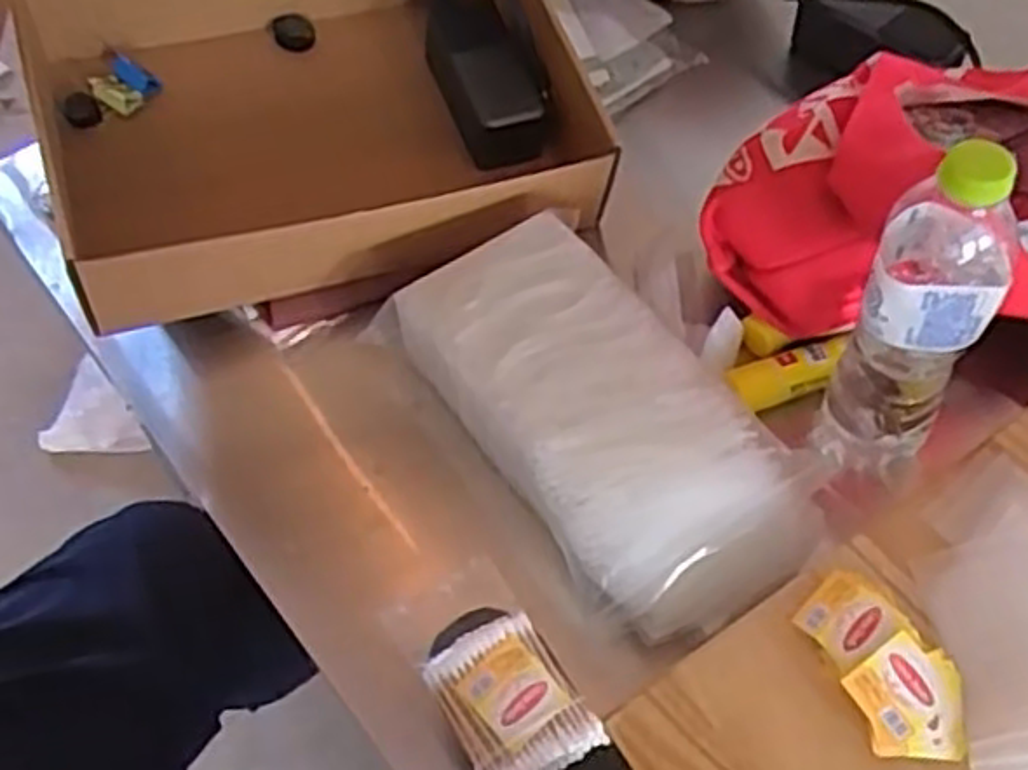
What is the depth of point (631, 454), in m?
0.605
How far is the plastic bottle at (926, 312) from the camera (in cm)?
57.8
